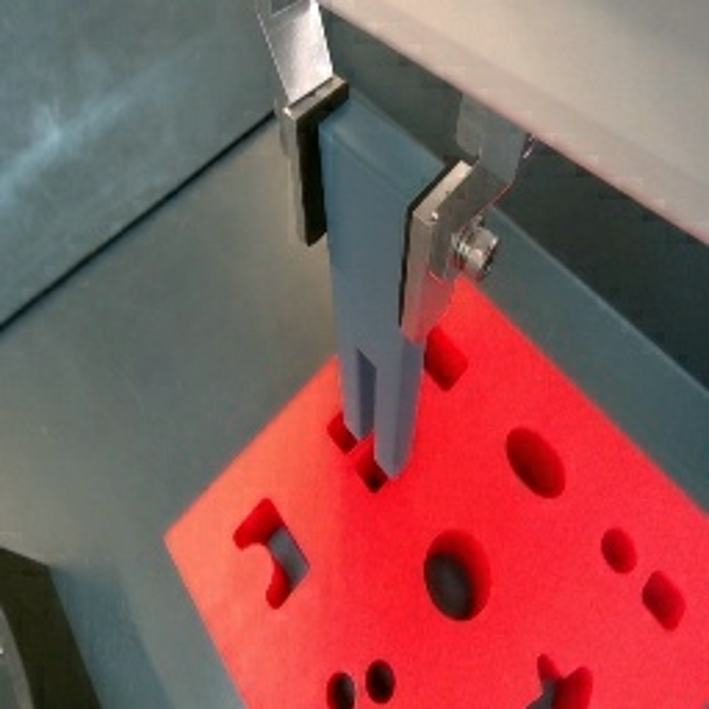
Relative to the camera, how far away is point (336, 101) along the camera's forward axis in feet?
0.419

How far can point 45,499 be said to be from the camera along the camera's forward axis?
0.310 meters

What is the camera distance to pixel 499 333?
0.286 meters

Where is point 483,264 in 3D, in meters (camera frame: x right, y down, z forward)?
(0.033, -0.016, 0.105)

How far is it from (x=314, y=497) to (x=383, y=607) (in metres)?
0.059

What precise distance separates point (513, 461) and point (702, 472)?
5.32 inches

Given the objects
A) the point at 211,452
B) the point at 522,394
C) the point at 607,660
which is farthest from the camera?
the point at 211,452

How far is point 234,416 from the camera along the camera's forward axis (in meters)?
0.328

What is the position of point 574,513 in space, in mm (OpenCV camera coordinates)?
(127, 67, 239)

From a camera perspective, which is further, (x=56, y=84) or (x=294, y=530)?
(x=56, y=84)

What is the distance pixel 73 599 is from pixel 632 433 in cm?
39.4

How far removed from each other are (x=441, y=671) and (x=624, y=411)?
204 mm

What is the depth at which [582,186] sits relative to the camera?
1.052ft

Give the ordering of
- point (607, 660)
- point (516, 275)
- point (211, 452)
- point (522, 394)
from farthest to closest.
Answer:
point (516, 275) → point (211, 452) → point (522, 394) → point (607, 660)

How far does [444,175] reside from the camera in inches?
4.40

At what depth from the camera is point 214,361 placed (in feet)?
1.139

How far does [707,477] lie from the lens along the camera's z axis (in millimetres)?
292

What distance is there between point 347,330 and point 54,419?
282 millimetres

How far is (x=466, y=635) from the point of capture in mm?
219

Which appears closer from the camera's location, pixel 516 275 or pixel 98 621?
pixel 98 621

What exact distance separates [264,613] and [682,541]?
226mm

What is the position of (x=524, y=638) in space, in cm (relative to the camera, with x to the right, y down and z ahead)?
(9.0, 10.8, 21.7)

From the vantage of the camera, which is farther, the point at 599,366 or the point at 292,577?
the point at 599,366
